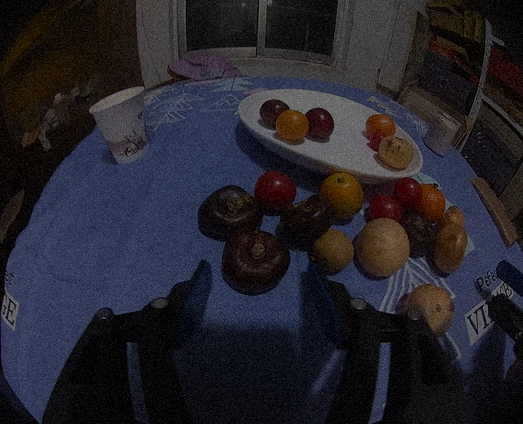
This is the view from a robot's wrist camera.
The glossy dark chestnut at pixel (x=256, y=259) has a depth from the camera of 11.6 centimetres.
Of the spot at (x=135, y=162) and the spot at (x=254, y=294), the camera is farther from the spot at (x=135, y=162).
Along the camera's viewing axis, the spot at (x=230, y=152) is 21.9 centimetres out.
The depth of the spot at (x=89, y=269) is 11.6 centimetres.
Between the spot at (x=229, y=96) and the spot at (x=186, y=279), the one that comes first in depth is the spot at (x=186, y=279).
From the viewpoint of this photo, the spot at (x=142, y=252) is 13.3 centimetres away.
